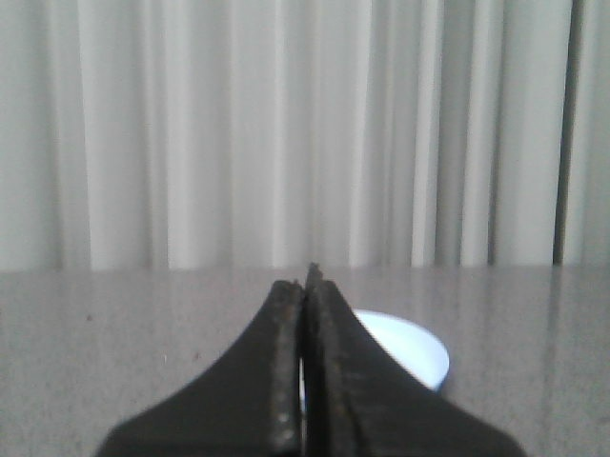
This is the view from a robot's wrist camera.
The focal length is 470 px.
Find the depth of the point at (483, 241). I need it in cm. The camera is 81.9 centimeters from the point at (483, 241).
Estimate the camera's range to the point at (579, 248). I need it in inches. Close to 32.1 inches.
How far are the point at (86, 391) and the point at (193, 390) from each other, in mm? 399 millimeters or so.
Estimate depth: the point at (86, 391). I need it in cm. About 40.5 centimeters from the camera.
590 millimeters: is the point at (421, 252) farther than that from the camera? Yes
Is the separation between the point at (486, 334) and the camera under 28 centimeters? No
